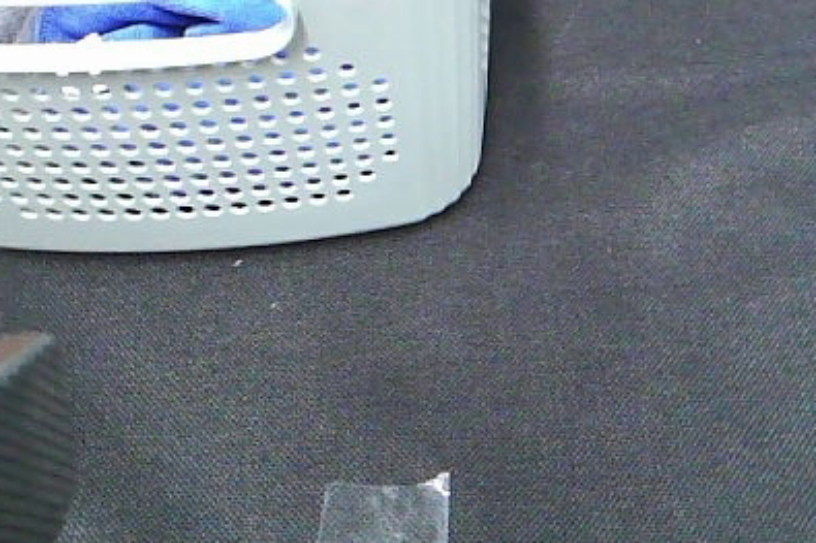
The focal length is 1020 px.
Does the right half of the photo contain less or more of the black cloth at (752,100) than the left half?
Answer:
More
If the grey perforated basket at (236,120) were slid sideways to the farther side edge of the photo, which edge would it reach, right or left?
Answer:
Right
